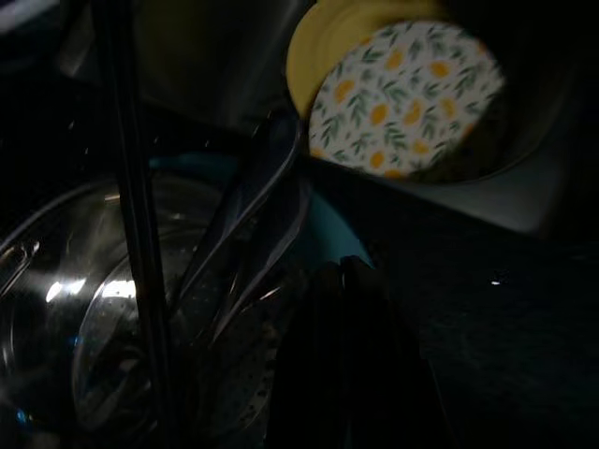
* **straight-line distance the surface at [533, 158] to the surface at [487, 79]:** 6in.
* **the surface at [556, 197] distance to camera:** 8in.
* **the surface at [487, 79]/the surface at [302, 56] farther from lens:** The surface at [302, 56].
* **the surface at [11, 373] z distance from camera:** 7in.
* **measured depth of the surface at [78, 417]:** 7in.
* **Euclidean distance the surface at [556, 197] to the surface at [78, 417]:** 11in.
